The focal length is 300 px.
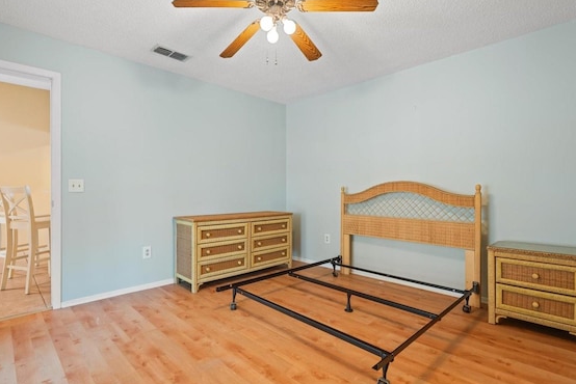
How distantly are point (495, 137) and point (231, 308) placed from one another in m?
2.71

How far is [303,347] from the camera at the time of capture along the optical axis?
1902 millimetres

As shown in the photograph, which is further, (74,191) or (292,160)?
(292,160)

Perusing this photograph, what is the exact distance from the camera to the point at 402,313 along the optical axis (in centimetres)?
243

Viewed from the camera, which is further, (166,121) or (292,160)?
(292,160)

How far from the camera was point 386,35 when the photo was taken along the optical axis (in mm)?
2438

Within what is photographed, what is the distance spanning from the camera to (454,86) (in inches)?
112

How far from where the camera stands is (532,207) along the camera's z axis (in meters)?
2.42

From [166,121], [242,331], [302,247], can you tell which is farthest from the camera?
[302,247]

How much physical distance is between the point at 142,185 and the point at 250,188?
4.52 ft

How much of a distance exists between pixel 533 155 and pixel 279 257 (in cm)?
268

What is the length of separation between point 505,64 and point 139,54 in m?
3.26

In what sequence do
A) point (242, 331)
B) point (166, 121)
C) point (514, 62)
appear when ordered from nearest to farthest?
1. point (242, 331)
2. point (514, 62)
3. point (166, 121)

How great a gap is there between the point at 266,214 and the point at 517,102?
2658 mm

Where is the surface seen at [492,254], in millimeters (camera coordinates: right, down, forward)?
(1540, 476, 2245)

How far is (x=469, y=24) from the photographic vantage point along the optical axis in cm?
228

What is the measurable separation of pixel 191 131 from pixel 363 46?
2.00 metres

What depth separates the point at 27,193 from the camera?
295cm

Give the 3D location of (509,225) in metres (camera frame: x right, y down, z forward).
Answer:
(1.88, 0.29, 2.53)

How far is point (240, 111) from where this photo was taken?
152 inches

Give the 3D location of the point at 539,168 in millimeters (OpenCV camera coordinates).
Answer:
(2009, -186, 2395)

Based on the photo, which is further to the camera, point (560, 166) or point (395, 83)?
point (395, 83)

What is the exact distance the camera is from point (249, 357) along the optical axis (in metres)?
1.78
